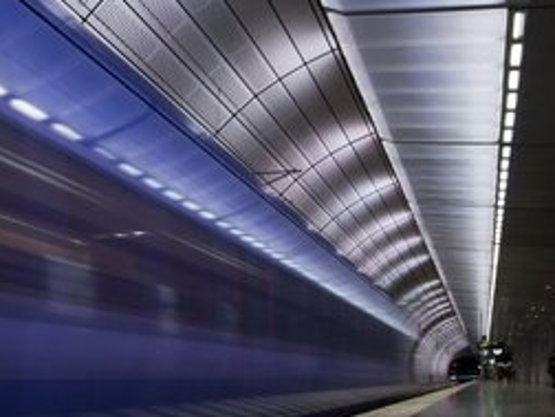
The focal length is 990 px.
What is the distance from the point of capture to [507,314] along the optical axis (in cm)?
7200

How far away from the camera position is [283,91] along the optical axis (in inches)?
602

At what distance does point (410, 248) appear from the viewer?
3704cm

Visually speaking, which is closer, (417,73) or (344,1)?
(344,1)

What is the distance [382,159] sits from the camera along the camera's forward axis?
22.6m

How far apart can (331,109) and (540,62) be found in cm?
348

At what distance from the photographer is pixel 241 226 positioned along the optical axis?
11978 millimetres

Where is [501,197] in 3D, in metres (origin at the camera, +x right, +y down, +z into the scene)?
(5.77, -0.31, 27.19)

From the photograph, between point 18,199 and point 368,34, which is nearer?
point 18,199

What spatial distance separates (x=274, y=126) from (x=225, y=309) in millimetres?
6306

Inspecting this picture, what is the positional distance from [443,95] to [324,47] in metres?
3.82

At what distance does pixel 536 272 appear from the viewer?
45108 mm

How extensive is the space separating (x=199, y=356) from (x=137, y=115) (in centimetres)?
268

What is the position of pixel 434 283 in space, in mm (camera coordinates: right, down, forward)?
(7602, 3655, 50668)

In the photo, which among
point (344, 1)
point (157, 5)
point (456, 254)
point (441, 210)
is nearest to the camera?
point (157, 5)

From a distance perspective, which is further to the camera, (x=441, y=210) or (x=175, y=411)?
(x=441, y=210)

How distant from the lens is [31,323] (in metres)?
6.03

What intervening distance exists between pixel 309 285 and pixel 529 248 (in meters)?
22.1

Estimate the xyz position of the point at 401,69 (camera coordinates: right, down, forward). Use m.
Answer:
(1.92, -2.19, 16.02)

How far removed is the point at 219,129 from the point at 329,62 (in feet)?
6.68

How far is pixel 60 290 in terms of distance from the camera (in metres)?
6.51

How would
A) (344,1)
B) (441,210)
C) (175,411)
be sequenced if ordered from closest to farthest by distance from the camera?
1. (175,411)
2. (344,1)
3. (441,210)

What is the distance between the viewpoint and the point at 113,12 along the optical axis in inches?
422
